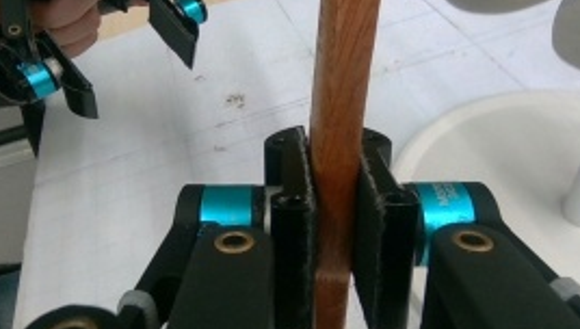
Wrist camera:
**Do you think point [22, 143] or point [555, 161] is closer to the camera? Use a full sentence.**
In the comparison between point [22, 143] and point [555, 161], the closer to the camera is point [555, 161].

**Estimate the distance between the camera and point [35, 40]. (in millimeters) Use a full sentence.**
The scene depth at point [35, 40] is 219 mm.

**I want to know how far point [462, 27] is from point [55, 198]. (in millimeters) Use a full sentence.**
The direct distance between point [462, 27] and point [55, 198] works out to 364 mm.

